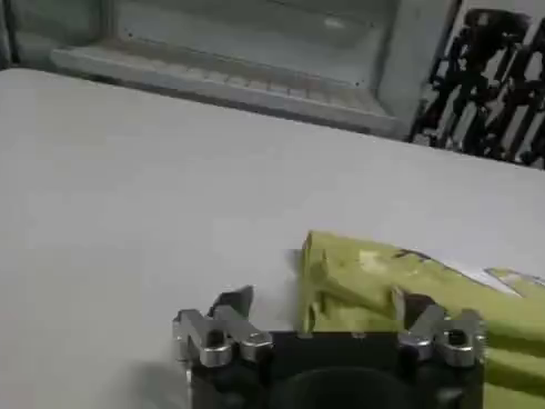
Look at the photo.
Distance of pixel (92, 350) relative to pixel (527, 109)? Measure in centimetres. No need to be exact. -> About 137 centimeters.
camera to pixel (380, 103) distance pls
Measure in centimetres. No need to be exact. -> About 116 centimeters.
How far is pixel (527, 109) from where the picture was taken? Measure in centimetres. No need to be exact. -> About 113 centimeters.
